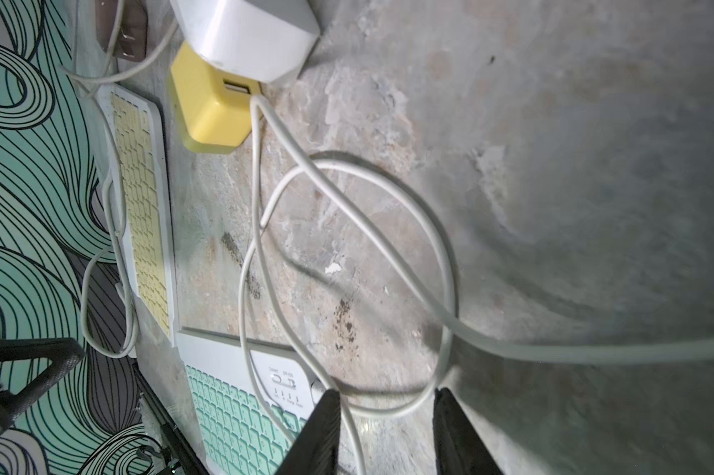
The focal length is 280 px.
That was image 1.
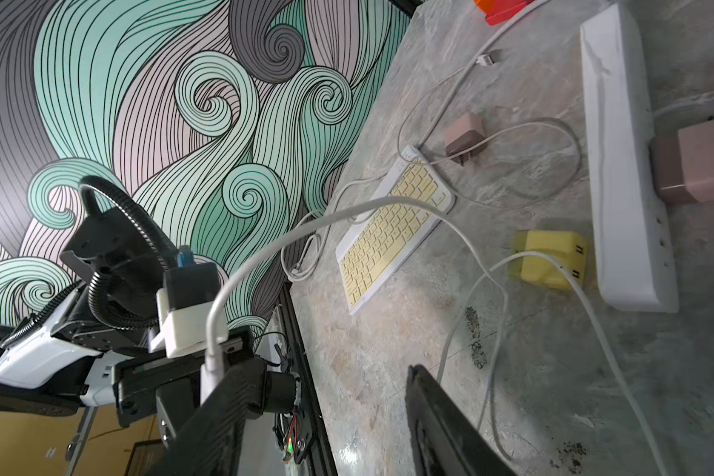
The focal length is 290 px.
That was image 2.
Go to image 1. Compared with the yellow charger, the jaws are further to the right in the image.
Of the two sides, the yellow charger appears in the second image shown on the right.
